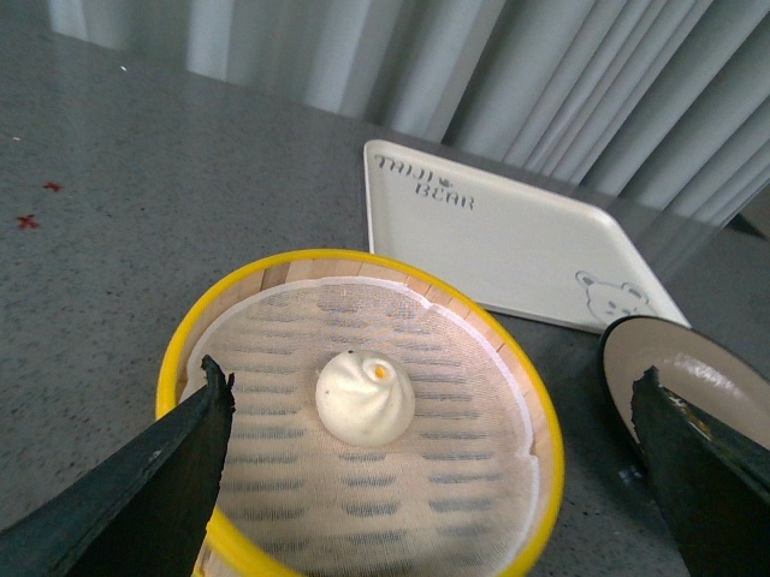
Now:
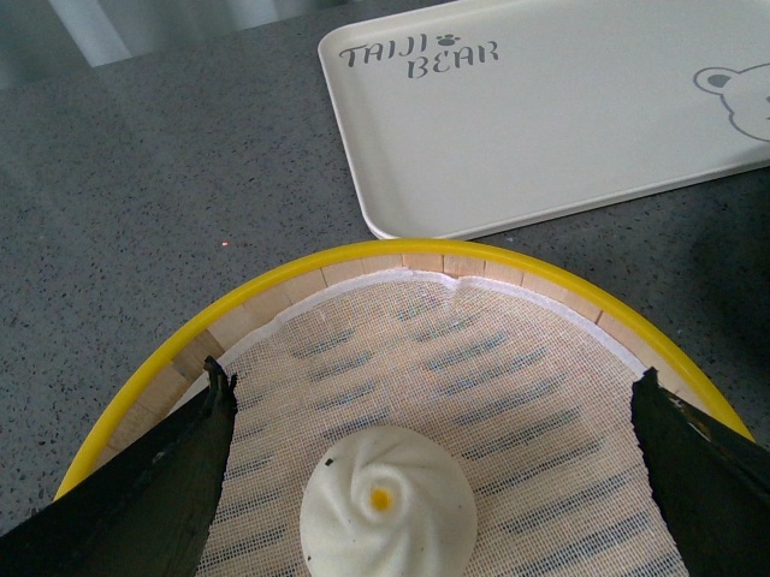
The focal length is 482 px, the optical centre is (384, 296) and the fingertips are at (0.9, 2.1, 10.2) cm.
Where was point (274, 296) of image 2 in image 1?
[329, 265]
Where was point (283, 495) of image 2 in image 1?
[299, 373]
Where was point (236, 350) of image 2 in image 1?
[291, 285]
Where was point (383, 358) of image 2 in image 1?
[372, 330]
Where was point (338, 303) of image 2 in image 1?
[357, 289]
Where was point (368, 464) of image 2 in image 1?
[374, 357]
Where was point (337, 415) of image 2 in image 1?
[340, 346]
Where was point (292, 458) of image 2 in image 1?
[309, 357]
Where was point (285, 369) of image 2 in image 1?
[312, 311]
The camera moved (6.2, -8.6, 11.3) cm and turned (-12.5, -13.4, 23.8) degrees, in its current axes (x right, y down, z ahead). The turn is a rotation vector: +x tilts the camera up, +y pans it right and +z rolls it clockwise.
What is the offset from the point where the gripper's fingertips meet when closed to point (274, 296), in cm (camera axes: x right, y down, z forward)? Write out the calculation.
Match in image 1: (329, 265)
Lens distortion: small
Corrected for the turn = (329, 265) rotated by (12.5, 13.4, -23.8) degrees = (409, 161)
Disparity in x = 409 - 274 = 135 px
Pixels from centre = 409 - 384 = 25 px
Depth = (focal length * move right - pixels from centre * move ahead) / disparity = (482 * 6.2 - 25 * 11.3) / 135 = (2988.4 - 282.5) / 135 = 2705.9 / 135 = 20.0 cm
Right of the camera = (x - centre x) * depth / focal length = (274 - 384) * 20.0 / 482 = -4.6 cm
Down from the camera = (y - centre y) * depth / focal length = (296 - 296) * 20.0 / 482 = 0.0 cm
Offset = (right, down, depth) - fingertips = (-4.6, 0.0, 20.0) - (0.9, 2.1, 10.2) = (-5.5, -2.1, 9.8) cm
Between the fingers? no
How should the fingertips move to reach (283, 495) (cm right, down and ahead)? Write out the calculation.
Match in image 1: (299, 373)
Lens distortion: small
Corrected for the turn = (299, 373) rotated by (12.5, 13.4, -23.8) degrees = (426, 274)
Disparity in y = 274 - 495 = -221 px
Pixels from centre = 274 - 296 = -22 px
Depth = (focal length * move down - pixels from centre * move ahead) / disparity = (482 * (-8.6) - (-22) * 11.3) / (-221) = (-4145.2 - (-248.6)) / (-221) = -3896.6 / (-221) = 17.6 cm
Right of the camera = (x - centre x) * depth / focal length = (283 - 384) * 17.6 / 482 = -3.7 cm
Down from the camera = (y - centre y) * depth / focal length = (495 - 296) * 17.6 / 482 = 7.3 cm
Offset = (right, down, depth) - fingertips = (-3.7, 7.3, 17.6) - (0.9, 2.1, 10.2) = (-4.6, 5.2, 7.4) cm
Between the fingers? no
